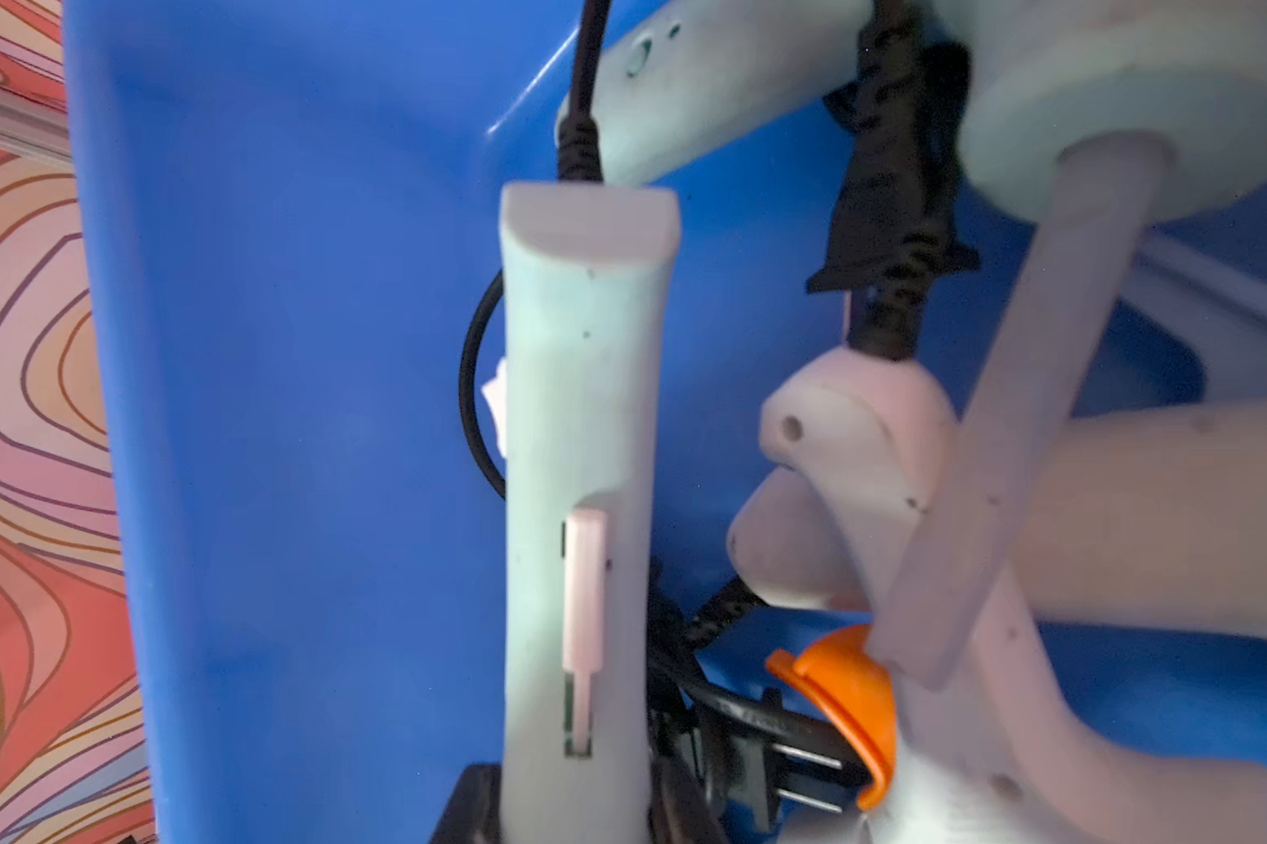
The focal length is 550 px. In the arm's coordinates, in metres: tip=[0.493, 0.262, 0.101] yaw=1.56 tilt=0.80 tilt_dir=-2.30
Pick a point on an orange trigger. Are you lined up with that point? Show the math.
Orange trigger: pixel (860, 687)
Going straight down, the gripper lands at: (589, 795)
Gap right in the image ≈ 0.034 m
Gap up in the image ≈ 0.012 m
Image right, in the arm's axes = (cos(yaw), sin(yaw)) = (cos(1.56), sin(1.56)) = (0.011, 1.000)
Image up, in the arm's axes = (-sin(yaw), cos(yaw)) = (-1.000, 0.011)
Move = gap right · image right + gap up · image up = 0.034 · (0.011, 1.000) + 0.012 · (-1.000, 0.011) = (-0.012, 0.034) m
Target = tip + move = (0.493, 0.262) + (-0.012, 0.034) = (0.481, 0.296) m
Distance to move = √((-0.012)² + 0.034²) = 0.036 m
Lined up (within 0.02 m)? 0.036 ≥ 0.02, so no
